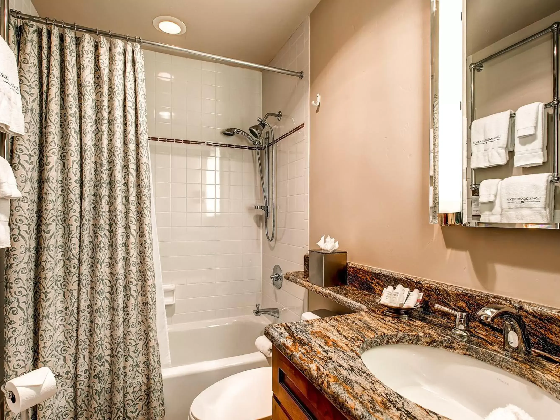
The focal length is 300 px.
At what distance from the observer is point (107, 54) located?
152 centimetres

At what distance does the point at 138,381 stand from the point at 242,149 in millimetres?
1838

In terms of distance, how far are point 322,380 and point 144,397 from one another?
1.34 metres

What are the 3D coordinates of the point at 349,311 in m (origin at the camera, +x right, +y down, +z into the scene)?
(0.35, 0.51, 1.48)

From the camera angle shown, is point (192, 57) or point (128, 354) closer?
point (128, 354)

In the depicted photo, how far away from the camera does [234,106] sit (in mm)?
2600

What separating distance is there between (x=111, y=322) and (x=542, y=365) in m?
1.68

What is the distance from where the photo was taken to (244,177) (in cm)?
262

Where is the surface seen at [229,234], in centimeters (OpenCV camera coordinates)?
(-44, 21, 257)

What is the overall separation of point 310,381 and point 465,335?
46 centimetres

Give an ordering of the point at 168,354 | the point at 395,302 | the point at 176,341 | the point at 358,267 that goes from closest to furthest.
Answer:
the point at 395,302 < the point at 358,267 < the point at 168,354 < the point at 176,341

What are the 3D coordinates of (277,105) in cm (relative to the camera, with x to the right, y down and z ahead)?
(-2, -84, 238)

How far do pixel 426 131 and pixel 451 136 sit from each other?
0.13m

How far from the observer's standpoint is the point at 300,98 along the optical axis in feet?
6.62

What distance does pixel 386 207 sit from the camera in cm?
128

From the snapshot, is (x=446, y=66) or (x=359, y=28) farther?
(x=359, y=28)

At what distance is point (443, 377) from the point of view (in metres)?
0.81

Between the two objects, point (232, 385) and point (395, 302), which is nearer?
point (395, 302)

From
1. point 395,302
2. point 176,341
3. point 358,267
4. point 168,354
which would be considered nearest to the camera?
point 395,302

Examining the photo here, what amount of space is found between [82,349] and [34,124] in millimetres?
1089

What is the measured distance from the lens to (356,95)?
4.82 ft

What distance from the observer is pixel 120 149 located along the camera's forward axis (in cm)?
150

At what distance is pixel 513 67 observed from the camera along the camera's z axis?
2.73 ft
